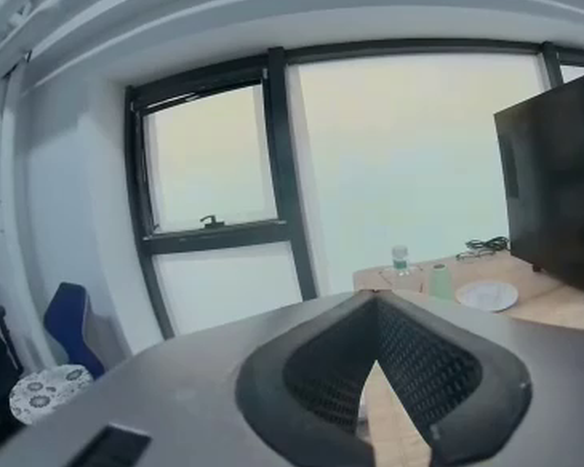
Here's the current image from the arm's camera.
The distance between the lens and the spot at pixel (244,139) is 1.166 metres.
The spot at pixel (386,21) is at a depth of 0.739 metres.
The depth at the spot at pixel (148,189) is 1.338 metres.
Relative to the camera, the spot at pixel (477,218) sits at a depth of 1.003 metres.
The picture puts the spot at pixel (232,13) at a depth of 0.778 metres.
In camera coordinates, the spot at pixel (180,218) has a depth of 1.351 metres.
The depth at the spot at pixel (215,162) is 1.228 metres.
